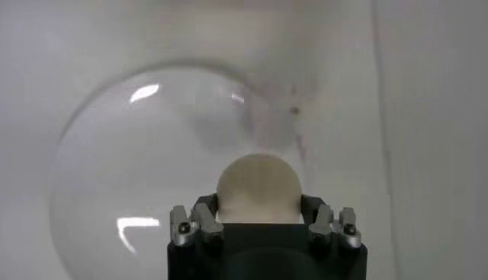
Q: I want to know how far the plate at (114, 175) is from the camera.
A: approx. 31cm
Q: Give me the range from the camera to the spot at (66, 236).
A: approx. 29cm
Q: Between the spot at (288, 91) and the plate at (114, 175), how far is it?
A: approx. 26cm
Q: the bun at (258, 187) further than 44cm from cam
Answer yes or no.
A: no
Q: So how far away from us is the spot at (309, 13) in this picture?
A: approx. 38cm
